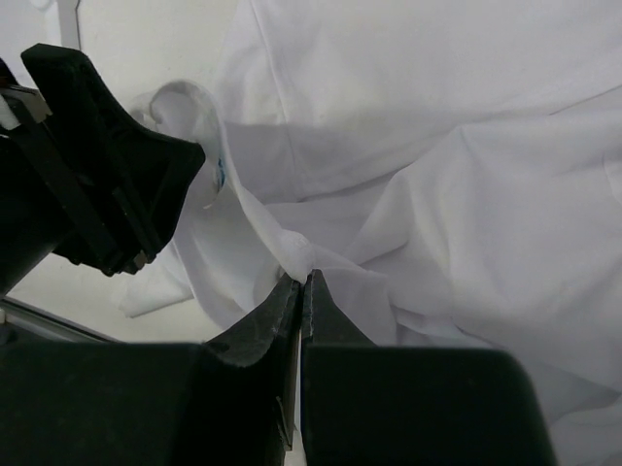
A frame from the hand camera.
[request] What's the camera depth reading for the point at 450,133? [metres] Return JSON.
[reply] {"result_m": 0.219}
[request] Please tell me whether the point at 491,180 or the point at 157,288 is farther from the camera. Return JSON.
[reply] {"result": "point at 157,288"}
[request] Which is nearer in depth, the point at 173,419 or the point at 224,165? Return JSON.
[reply] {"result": "point at 173,419"}
[request] Between the point at 601,179 and the point at 491,180, how far is it? [metres] Return JSON.
[reply] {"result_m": 0.050}
